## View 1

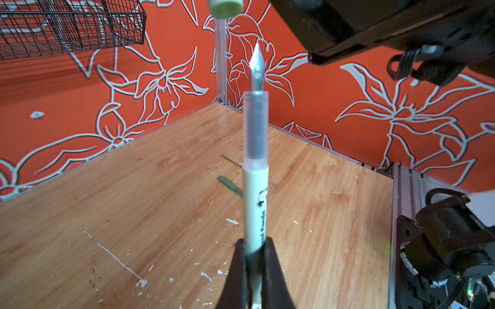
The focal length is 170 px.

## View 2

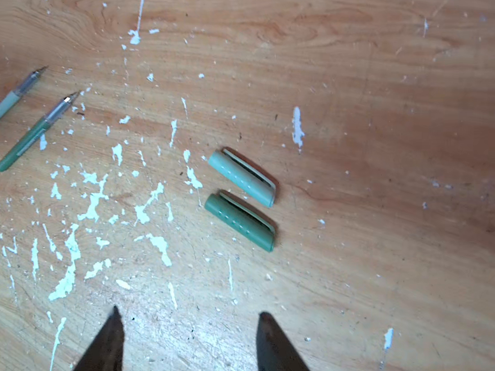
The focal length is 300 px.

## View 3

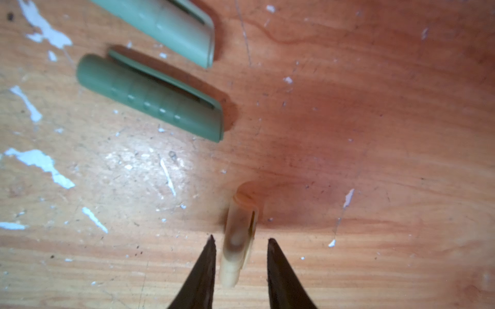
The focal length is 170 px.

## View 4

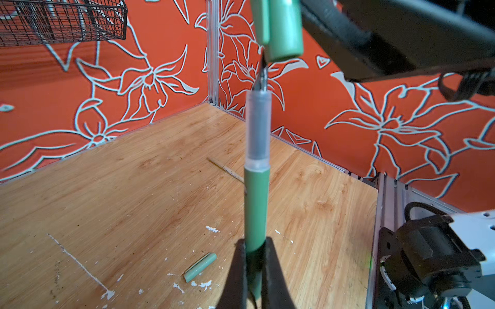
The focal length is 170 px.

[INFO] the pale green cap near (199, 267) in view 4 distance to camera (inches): 12
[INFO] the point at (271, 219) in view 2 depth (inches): 9
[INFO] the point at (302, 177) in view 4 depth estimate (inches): 20
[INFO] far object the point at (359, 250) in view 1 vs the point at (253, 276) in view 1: point at (359, 250) in view 1
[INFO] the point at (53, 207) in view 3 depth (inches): 4
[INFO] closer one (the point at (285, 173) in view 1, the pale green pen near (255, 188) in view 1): pale green pen near (255, 188) in view 1
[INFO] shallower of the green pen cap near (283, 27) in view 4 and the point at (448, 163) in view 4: green pen cap near (283, 27) in view 4
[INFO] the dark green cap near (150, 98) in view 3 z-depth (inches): 3
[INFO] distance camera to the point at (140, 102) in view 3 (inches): 3
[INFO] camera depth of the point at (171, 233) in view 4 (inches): 14
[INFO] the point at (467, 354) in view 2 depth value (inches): 8
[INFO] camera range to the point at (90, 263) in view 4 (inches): 12
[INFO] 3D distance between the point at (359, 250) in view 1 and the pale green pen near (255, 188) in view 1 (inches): 15
